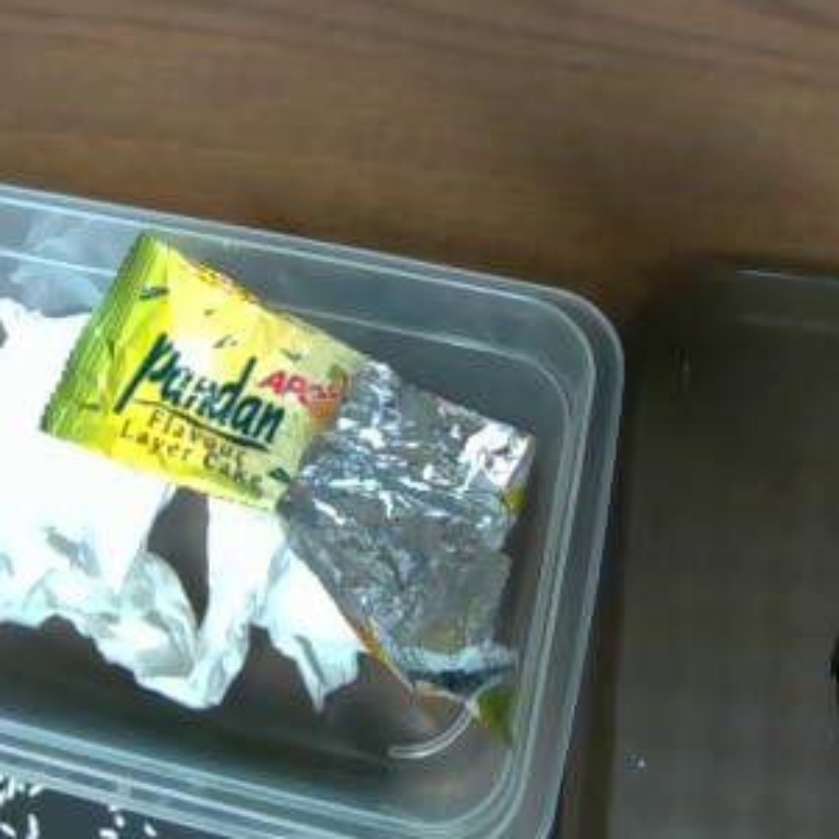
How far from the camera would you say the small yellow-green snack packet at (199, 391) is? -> 24.1 centimetres
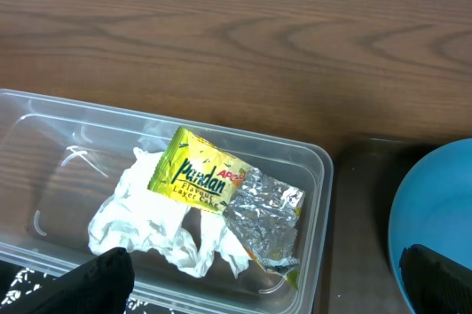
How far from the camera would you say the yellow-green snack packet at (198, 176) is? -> 24.1 centimetres
